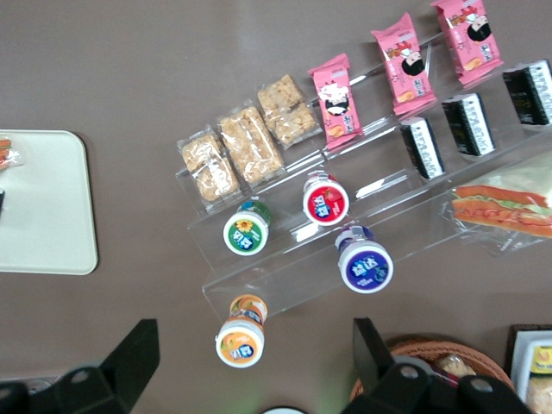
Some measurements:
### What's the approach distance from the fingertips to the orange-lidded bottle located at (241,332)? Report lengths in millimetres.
Around 209 millimetres.

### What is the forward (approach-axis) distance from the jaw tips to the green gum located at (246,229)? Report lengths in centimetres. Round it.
Around 26 centimetres.

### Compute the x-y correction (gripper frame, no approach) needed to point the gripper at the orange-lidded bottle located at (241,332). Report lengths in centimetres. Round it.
Left 4 centimetres; down 12 centimetres.

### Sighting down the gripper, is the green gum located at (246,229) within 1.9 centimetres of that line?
Nope.

